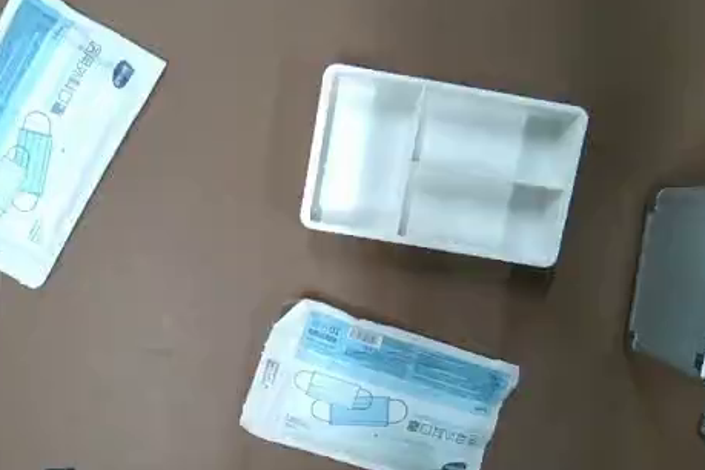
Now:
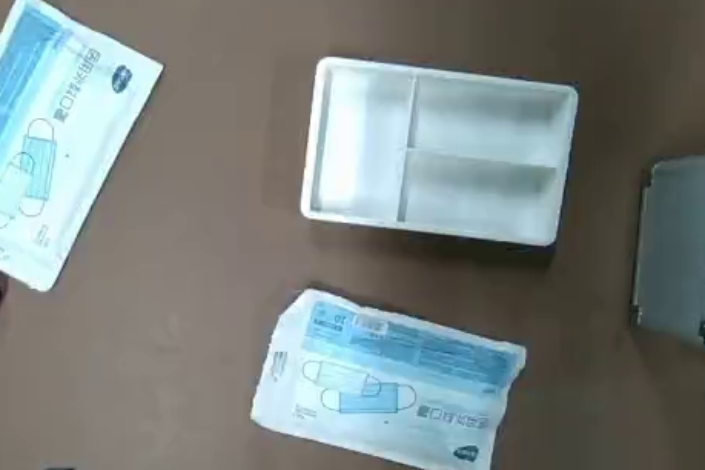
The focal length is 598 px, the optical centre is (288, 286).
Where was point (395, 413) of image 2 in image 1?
[385, 427]
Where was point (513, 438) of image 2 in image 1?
[502, 456]
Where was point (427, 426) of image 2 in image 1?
[417, 440]
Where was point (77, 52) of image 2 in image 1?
[78, 45]
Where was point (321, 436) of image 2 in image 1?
[310, 446]
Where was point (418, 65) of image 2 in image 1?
[428, 77]
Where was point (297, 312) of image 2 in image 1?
[291, 321]
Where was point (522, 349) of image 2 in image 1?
[516, 368]
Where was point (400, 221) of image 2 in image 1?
[400, 236]
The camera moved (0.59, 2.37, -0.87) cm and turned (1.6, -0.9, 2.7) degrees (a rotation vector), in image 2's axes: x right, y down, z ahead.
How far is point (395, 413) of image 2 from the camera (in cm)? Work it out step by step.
Match in image 1: (385, 427)
Lens distortion: small
Corrected for the turn = (385, 427) rotated by (-1.6, 0.9, -2.7) degrees = (402, 440)
Parallax in y = 440 − 413 = 27 px
Pixels from centre = 440 − 286 = 154 px
Depth = (focal length × move down − pixels from centre × move ahead) / parallax = (598 × 2.37 − 154 × (-0.87)) / 27 = (1417.26 − (-133.98)) / 27 = 1551.24 / 27 = 57.5 cm
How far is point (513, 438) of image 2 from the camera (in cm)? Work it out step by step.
Match in image 1: (502, 456)
Lens distortion: small
Corrected for the turn = (502, 456) rotated by (-1.6, 0.9, -2.7) degrees = (523, 465)
Parallax in y = 465 − 438 = 27 px
Pixels from centre = 465 − 286 = 179 px
Depth = (focal length × move down − pixels from centre × move ahead) / parallax = (598 × 2.37 − 179 × (-0.87)) / 27 = (1417.26 − (-155.73)) / 27 = 1572.99 / 27 = 58.3 cm
